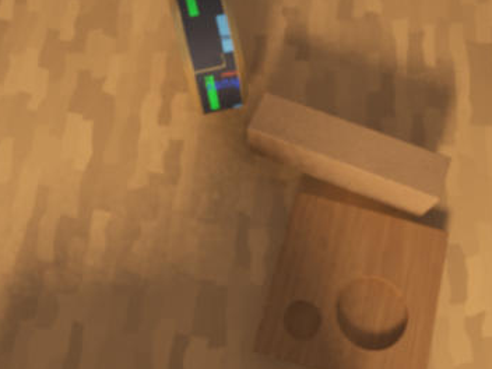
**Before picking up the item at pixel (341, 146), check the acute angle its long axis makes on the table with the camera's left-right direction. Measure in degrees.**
About 23°

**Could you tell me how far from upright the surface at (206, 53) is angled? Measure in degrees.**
About 51°

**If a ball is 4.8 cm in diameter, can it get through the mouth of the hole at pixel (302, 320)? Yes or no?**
No

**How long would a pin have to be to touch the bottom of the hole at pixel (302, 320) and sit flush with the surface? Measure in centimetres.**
About 0.5 cm

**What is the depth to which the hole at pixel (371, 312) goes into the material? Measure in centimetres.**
About 0.7 cm

